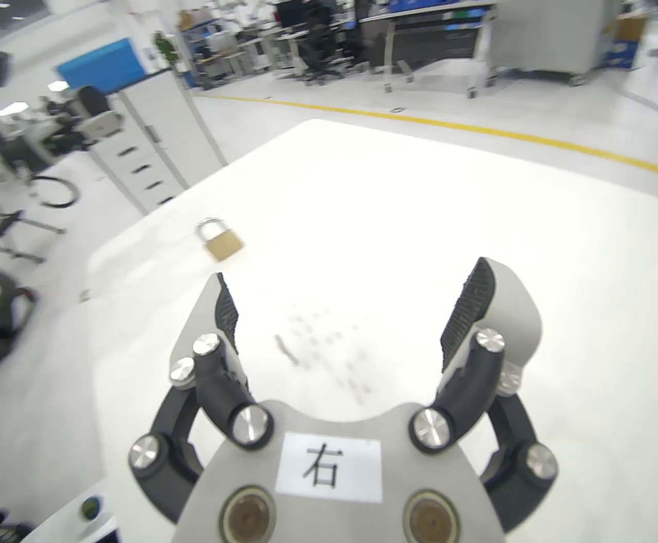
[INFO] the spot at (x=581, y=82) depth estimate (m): 1.99
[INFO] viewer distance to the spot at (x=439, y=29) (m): 2.30
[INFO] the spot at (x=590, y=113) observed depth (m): 1.64
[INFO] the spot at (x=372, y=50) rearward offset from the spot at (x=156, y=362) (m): 3.15
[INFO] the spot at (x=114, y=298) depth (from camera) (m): 0.37
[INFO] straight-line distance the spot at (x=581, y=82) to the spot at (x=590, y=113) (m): 0.71
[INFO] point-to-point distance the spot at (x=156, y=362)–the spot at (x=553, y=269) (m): 0.42
